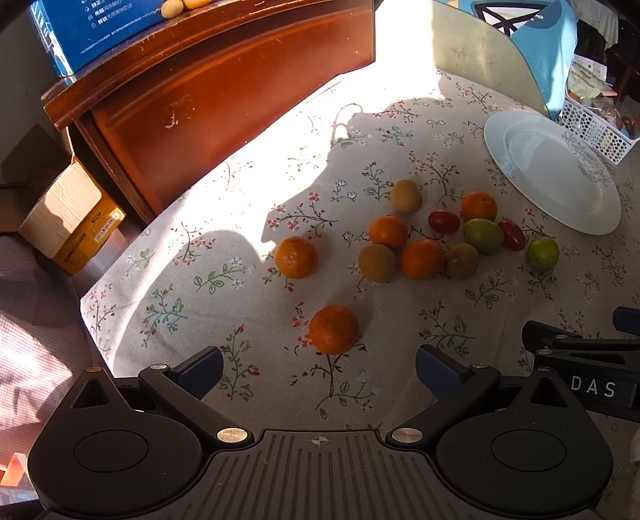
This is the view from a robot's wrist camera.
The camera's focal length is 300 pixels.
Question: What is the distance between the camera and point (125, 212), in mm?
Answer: I'd estimate 393 millimetres.

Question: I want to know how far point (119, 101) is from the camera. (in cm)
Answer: About 18.2 centimetres.

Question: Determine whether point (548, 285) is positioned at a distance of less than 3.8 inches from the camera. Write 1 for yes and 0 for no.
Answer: 0

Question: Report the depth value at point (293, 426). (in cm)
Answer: Depth: 17.3 centimetres.

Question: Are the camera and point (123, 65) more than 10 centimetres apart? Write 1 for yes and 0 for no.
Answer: 1

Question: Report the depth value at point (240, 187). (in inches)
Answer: Maybe 11.2 inches.

